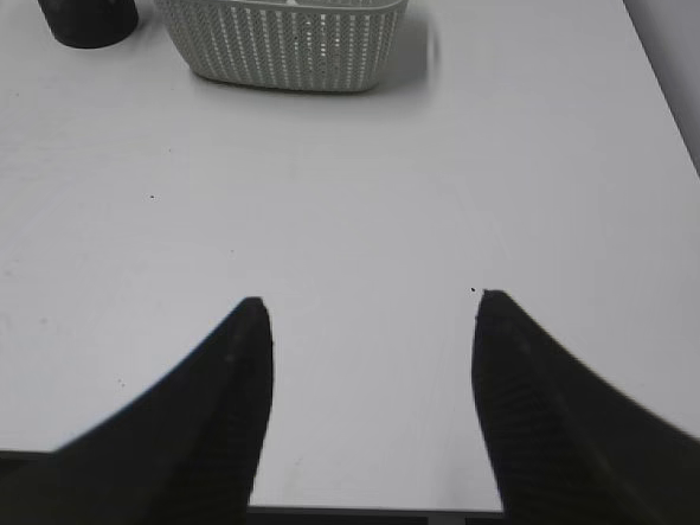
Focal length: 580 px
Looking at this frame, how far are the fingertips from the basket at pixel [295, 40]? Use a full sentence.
Right now, the basket at pixel [295, 40] is 359 mm from the gripper tips.
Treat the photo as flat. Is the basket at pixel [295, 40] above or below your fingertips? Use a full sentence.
In the photo, the basket at pixel [295, 40] is above the fingertips.
